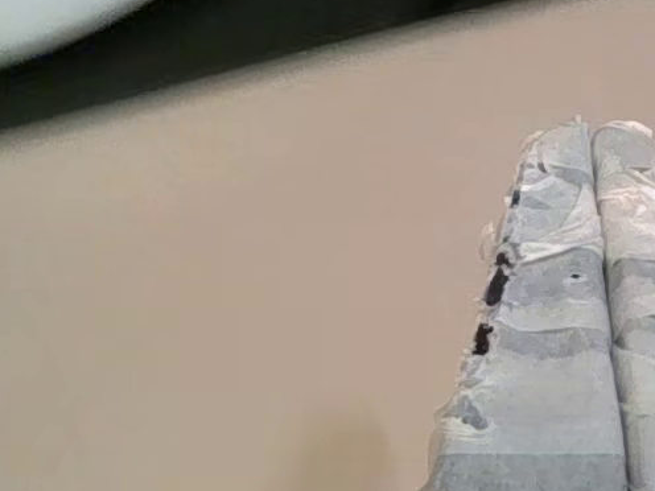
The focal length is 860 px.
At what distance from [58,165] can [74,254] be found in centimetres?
3.6

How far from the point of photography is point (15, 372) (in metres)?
0.299

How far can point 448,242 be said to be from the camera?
26.1 cm

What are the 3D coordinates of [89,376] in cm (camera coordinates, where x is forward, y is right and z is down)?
(28.9, -7.1, 4.0)

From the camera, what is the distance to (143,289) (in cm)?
29.3

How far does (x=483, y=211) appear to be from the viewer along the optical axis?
25.9cm

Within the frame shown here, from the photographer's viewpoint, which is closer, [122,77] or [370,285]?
[370,285]

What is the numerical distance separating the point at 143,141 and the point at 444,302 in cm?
12.6

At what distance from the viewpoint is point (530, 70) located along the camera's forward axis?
0.892ft

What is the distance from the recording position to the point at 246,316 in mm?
277

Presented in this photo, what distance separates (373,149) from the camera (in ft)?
0.926

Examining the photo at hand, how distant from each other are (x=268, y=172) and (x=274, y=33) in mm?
56

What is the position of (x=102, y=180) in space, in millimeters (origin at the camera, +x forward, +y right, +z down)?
(316, -74, -23)

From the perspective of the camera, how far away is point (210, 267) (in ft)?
0.944

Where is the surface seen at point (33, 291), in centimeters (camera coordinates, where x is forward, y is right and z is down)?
(30.8, -9.3, 1.4)

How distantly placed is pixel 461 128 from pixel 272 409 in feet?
0.340

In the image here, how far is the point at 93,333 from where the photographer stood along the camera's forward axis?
11.57 inches

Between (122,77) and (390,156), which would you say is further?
(122,77)

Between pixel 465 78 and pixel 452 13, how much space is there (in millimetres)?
27

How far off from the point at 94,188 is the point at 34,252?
1.11 inches
